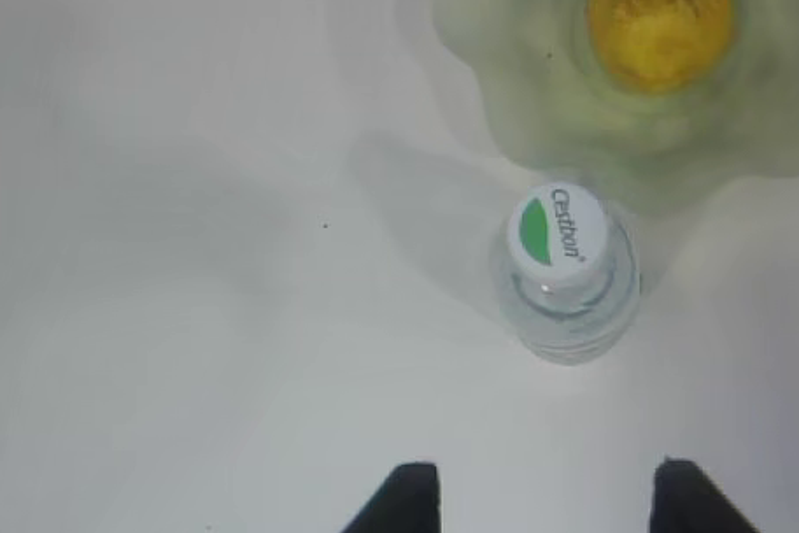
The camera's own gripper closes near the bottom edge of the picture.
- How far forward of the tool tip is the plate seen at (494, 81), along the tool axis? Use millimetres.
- Something like 337 mm.
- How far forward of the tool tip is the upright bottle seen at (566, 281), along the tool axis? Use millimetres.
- Something like 145 mm.
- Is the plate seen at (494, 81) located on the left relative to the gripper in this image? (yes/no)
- yes
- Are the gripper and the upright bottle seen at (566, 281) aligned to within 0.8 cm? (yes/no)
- no
